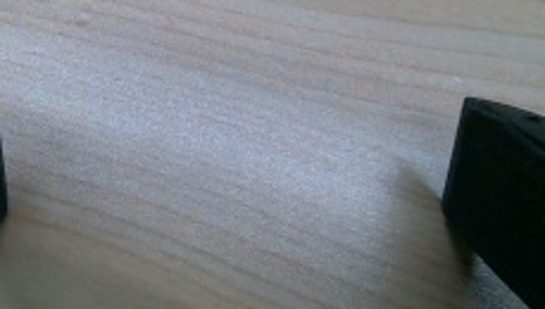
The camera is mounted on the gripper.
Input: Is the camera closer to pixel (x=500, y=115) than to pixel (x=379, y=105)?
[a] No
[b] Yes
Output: b
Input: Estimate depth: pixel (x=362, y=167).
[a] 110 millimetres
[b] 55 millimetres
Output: a
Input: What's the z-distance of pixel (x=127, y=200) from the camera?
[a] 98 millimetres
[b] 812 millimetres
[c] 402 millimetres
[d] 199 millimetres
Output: a
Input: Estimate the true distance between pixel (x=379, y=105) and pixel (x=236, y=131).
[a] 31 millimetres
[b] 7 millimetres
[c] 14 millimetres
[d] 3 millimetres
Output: a
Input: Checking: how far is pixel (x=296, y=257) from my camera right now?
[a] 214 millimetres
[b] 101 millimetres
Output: b
